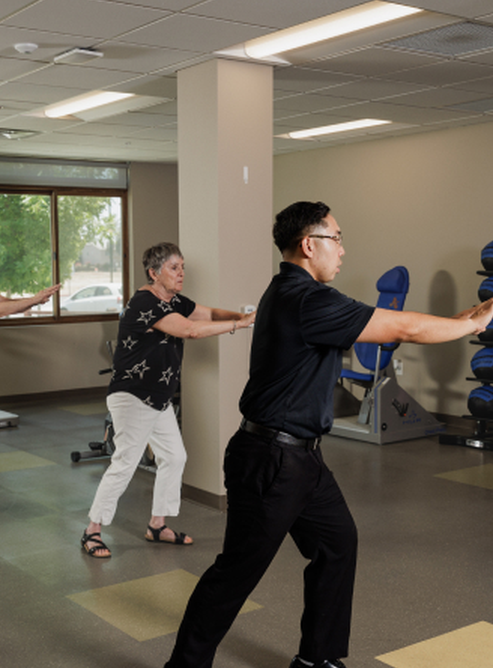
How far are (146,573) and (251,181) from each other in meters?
2.44

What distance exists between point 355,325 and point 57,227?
7.81m

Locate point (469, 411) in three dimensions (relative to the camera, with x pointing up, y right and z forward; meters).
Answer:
(-0.67, 1.93, 7.41)

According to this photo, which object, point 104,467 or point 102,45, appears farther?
point 104,467

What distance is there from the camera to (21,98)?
6.31 m

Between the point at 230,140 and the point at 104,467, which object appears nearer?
the point at 230,140

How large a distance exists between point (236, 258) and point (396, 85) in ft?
6.11

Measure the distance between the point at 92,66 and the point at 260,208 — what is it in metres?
1.34

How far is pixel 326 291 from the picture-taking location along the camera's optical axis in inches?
100

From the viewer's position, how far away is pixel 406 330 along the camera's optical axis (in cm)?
248

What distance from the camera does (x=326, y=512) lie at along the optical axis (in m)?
2.78

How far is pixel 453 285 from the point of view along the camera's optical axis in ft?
26.4

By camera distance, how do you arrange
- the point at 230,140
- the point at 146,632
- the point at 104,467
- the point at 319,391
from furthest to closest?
the point at 104,467, the point at 230,140, the point at 146,632, the point at 319,391

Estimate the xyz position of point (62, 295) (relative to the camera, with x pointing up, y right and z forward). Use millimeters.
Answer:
(443, -2140, 9933)

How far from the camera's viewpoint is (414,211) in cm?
831

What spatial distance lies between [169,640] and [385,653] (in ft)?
2.75

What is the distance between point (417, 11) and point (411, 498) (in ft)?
9.37

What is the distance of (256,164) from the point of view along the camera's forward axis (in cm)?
524

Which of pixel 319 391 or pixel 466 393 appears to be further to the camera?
pixel 466 393

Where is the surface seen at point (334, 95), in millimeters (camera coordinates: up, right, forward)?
(1725, 637, 6336)

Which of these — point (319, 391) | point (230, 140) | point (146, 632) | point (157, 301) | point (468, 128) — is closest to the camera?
point (319, 391)

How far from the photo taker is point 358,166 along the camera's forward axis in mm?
8812

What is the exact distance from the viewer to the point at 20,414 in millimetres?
8682
